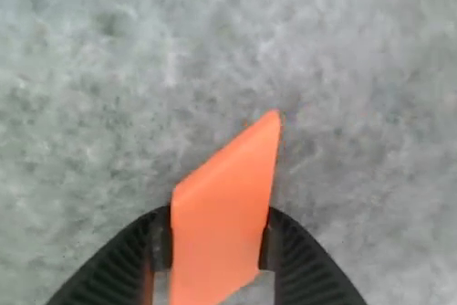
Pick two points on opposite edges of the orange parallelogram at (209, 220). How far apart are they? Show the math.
True size ≈ 2.7 cm
Endpoints: (171, 214), (262, 229)
Size in the image = √((262 - 171)² + (229 - 214)²) = 92 px
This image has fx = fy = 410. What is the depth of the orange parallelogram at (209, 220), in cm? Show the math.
Depth = focal length × true size / size in the image = 410 × 2.7 / 92 = 12.0 cm
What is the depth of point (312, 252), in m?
0.108
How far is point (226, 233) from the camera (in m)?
0.120
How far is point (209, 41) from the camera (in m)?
0.104
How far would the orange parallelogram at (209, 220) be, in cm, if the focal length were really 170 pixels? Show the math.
Depth = focal length × true size / size in the image = 170 × 2.7 / 92 = 5.0 cm
